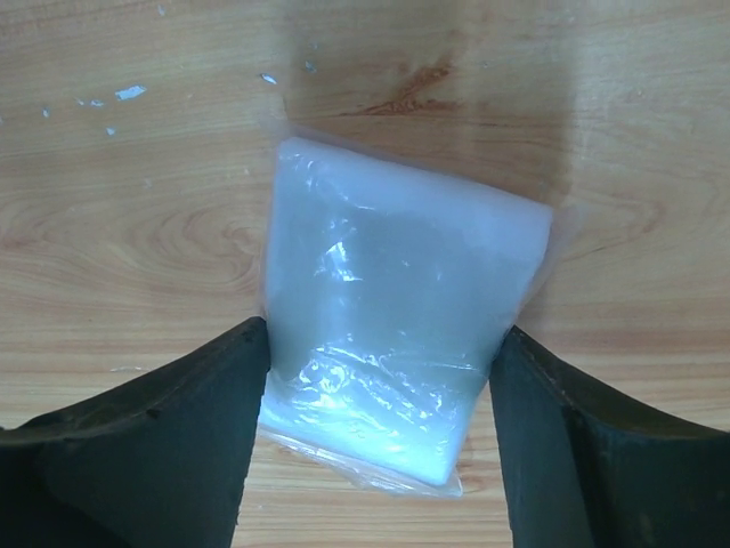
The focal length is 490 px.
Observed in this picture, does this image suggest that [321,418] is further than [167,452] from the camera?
Yes

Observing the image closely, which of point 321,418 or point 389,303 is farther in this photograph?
point 321,418

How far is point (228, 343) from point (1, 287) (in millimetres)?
104

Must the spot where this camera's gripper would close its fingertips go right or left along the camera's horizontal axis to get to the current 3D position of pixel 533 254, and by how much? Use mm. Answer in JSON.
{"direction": "right", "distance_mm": 38}

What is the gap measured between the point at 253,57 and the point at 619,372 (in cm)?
13.9

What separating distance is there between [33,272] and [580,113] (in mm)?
174

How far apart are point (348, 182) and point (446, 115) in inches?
1.16

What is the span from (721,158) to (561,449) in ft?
0.28

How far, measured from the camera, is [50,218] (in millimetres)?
154

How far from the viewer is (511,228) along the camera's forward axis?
0.11 m

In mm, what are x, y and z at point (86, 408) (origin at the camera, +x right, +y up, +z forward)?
(-47, -23, 85)

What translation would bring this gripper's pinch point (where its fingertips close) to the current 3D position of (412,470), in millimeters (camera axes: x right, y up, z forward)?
(12, -43, 0)

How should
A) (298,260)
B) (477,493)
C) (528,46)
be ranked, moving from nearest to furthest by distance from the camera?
(528,46) < (298,260) < (477,493)

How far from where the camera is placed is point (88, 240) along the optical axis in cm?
15.6

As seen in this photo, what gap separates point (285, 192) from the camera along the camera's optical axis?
12.4 cm

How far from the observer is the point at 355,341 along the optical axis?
13.3cm

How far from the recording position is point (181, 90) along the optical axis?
0.13 metres

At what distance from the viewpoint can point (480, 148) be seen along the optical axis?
12.1 centimetres

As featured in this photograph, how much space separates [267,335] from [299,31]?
8.2 cm

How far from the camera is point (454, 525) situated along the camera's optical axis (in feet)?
0.67

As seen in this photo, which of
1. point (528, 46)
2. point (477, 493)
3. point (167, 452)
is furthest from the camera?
point (477, 493)

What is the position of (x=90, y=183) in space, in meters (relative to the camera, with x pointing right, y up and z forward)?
(-0.079, 0.026, 0.146)

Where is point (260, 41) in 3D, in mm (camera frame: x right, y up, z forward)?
(-25, 55, 117)

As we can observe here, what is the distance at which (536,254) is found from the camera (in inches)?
4.52

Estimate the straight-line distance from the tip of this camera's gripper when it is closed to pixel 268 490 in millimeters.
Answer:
105

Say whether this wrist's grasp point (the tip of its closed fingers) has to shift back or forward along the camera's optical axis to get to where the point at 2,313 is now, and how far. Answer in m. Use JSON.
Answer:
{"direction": "forward", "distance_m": 0.030}

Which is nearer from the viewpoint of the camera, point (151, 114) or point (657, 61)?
point (657, 61)
